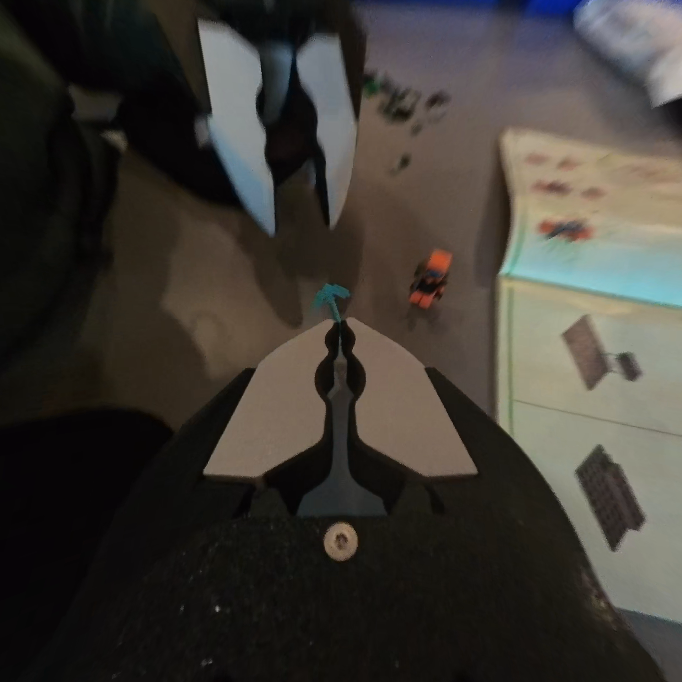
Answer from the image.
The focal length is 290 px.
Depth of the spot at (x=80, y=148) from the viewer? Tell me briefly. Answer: The camera is separated from the spot at (x=80, y=148) by 9.4 in.
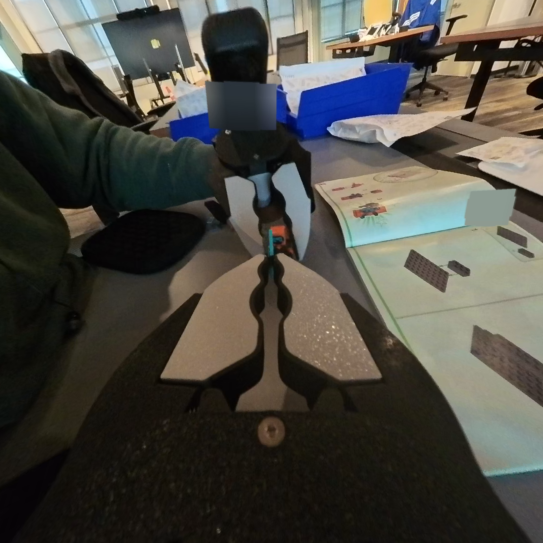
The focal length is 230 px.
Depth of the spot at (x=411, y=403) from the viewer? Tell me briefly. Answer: The camera is separated from the spot at (x=411, y=403) by 2.3 in.
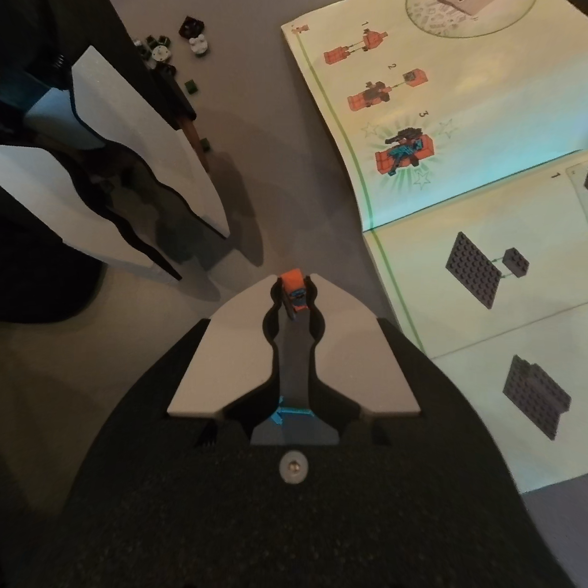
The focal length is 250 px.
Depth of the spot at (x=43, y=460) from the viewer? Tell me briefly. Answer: The camera is separated from the spot at (x=43, y=460) by 7.4 in.
